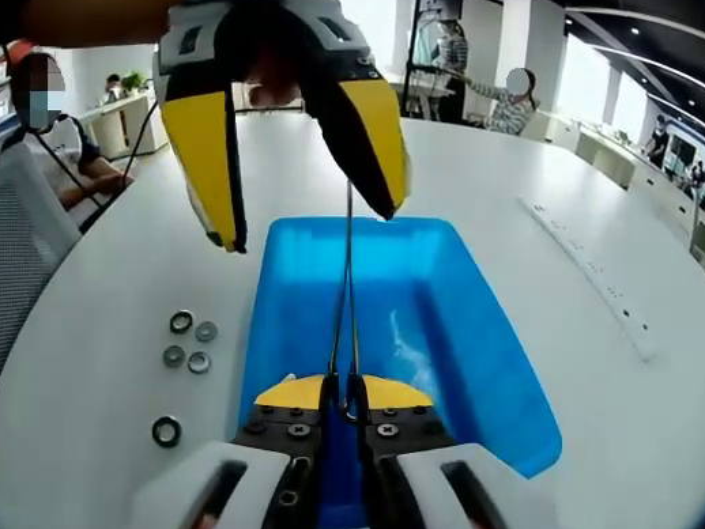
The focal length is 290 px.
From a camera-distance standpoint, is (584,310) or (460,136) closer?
(584,310)

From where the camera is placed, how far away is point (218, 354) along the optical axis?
0.158m

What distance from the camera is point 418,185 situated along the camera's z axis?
36.0cm

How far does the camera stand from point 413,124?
647mm

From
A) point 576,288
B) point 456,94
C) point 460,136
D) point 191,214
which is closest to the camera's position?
point 576,288

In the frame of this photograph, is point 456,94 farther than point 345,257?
Yes

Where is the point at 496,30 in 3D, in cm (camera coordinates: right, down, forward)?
(213.0, -334.5, 273.3)

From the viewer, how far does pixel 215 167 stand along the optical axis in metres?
0.067

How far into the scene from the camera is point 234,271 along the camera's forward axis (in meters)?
0.215

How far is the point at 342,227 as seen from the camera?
0.609 feet

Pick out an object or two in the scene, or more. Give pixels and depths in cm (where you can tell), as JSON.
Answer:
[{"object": "tweezers", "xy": [346, 283]}, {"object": "washers", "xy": [173, 356], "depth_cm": 14.9}, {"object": "container", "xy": [466, 363], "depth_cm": 15.1}]

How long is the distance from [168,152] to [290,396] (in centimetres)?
53.6

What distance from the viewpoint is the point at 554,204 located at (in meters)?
0.368

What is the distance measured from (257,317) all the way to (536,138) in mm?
4454

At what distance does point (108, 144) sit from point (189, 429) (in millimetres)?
3956

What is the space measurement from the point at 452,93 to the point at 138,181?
2306mm

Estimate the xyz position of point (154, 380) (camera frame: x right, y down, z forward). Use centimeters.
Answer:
(-12.0, 7.3, 13.5)

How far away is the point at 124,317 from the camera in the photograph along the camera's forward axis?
6.45 inches
